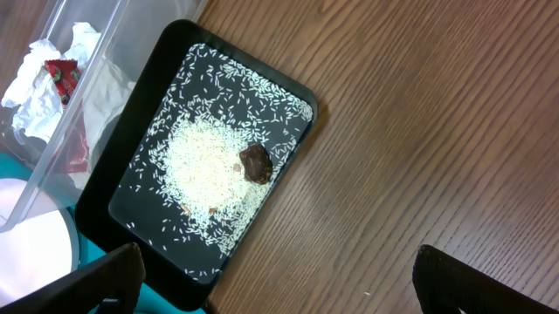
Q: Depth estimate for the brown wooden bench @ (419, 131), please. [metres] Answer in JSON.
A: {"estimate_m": 0.288}
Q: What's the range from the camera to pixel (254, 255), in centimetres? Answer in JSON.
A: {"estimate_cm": 33.0}
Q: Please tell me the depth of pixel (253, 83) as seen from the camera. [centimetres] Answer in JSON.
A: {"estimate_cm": 31.8}
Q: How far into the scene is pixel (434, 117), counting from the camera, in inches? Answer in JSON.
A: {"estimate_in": 11.2}
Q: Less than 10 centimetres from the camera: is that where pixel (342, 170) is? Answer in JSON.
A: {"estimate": false}
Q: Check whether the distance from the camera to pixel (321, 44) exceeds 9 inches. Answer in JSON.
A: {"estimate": true}
